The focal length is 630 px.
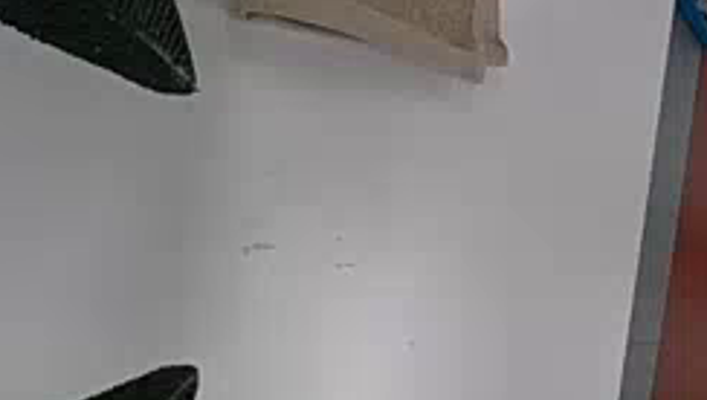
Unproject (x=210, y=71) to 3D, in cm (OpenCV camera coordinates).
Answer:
(-6.1, -5.6, 28.5)

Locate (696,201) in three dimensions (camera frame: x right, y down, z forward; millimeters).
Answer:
(1185, 2, 2039)

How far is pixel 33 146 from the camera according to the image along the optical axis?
0.820 ft

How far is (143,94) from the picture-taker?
27.0 centimetres

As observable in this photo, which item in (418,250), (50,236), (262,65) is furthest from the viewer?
(418,250)

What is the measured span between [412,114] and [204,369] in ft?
0.549

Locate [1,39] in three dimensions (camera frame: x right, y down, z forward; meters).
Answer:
(-0.124, -0.057, 0.244)

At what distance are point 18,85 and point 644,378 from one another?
2.063 metres

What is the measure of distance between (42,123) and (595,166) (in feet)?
1.119

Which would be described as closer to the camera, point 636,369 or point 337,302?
point 337,302

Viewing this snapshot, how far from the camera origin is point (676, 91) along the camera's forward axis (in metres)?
1.930

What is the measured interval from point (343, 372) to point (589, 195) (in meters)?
0.222

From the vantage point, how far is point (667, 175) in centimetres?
192.6

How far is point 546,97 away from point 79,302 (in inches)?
11.55

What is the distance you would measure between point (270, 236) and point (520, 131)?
0.179m

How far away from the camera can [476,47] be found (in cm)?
34.9

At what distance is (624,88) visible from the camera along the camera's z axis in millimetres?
449

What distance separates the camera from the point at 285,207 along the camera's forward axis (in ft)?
1.004

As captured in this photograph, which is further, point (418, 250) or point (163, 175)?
point (418, 250)

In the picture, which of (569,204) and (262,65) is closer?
(262,65)

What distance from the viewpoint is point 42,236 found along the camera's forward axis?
0.252 meters

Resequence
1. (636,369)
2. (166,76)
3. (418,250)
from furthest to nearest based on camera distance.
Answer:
(636,369)
(418,250)
(166,76)

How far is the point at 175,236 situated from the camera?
10.98 inches
